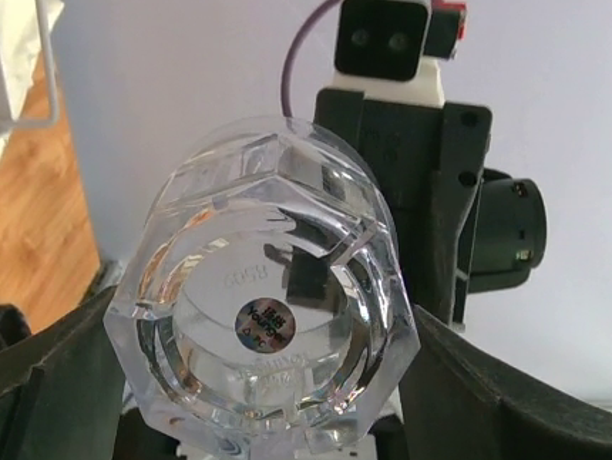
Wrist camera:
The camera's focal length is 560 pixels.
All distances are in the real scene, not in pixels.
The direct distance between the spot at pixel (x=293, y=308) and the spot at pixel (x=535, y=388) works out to 51 millimetres.
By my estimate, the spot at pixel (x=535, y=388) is 89 millimetres from the camera.
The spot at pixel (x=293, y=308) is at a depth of 121 millimetres.
